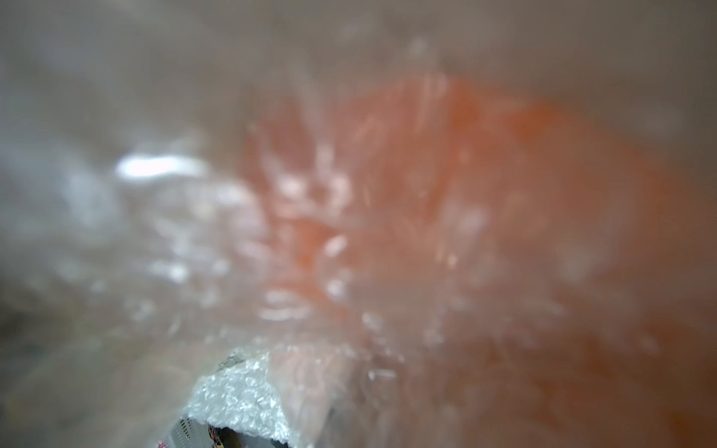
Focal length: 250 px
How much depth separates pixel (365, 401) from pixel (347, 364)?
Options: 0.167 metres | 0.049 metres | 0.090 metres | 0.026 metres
0.026 metres
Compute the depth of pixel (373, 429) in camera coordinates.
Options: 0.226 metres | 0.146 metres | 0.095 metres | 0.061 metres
0.061 metres
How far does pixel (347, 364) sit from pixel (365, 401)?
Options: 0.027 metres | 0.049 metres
0.027 metres
